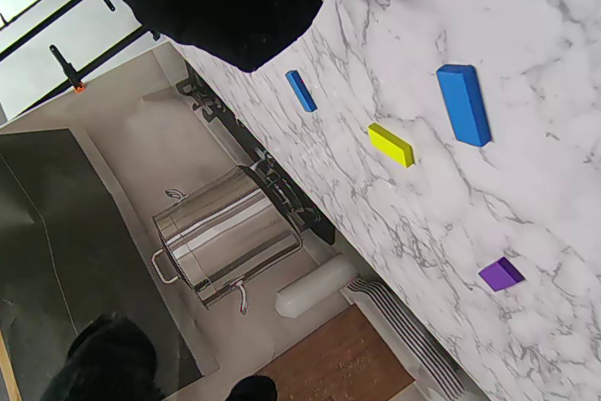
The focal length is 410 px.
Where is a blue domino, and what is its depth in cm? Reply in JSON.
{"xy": [456, 75], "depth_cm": 20.0}
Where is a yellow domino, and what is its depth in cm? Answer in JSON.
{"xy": [389, 143], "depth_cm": 31.7}
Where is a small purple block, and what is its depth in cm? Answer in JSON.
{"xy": [500, 274], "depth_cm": 30.1}
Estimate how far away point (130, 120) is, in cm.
107.1
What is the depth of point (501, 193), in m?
0.245
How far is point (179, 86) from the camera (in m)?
1.092
